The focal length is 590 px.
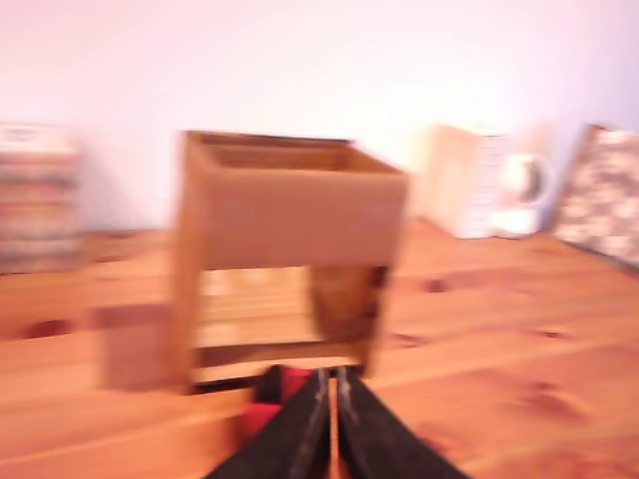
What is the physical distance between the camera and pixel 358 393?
0.113m

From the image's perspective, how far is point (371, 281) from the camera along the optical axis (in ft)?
1.514

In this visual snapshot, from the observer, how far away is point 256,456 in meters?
0.088

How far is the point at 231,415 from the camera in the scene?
41.9cm

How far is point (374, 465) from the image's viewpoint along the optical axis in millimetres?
85

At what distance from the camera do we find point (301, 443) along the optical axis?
0.301 ft

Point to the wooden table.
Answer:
[566,383]

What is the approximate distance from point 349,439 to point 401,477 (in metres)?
0.017

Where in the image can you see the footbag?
[278, 390]

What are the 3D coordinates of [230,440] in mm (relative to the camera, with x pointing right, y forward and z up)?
(-60, 397, -137)

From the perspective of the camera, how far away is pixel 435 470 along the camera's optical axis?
0.273 feet

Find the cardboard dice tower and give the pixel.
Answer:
(286,253)

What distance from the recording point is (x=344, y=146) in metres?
0.530

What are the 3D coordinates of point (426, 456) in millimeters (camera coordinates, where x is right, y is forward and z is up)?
(16, 88, -32)
